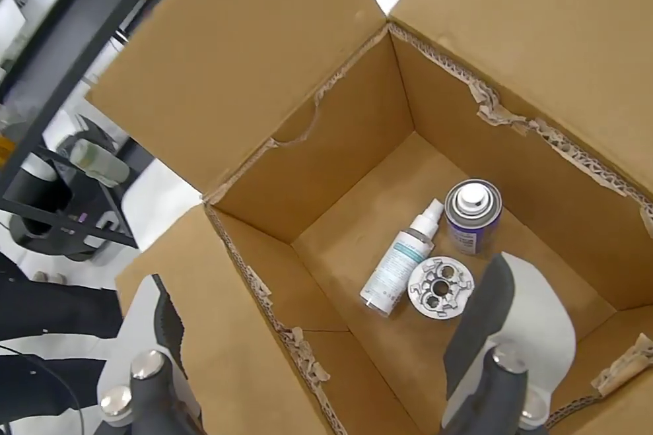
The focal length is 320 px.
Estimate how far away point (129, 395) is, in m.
0.075
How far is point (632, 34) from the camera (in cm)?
17.4
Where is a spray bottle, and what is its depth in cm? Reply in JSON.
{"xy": [400, 267], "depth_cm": 32.9}
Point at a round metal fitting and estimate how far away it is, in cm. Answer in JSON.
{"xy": [440, 288], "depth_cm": 29.4}
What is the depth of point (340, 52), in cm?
27.4
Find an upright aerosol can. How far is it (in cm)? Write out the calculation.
Pixel: (473, 210)
Edge pixels: (444, 206), (497, 224)
Size in pixels = √((497 - 444)² + (224 - 206)²) = 56 px
True size ≈ 4.6 cm
Depth = focal length × true size / size in pixels = 320 × 4.6 / 56 = 26.3 cm
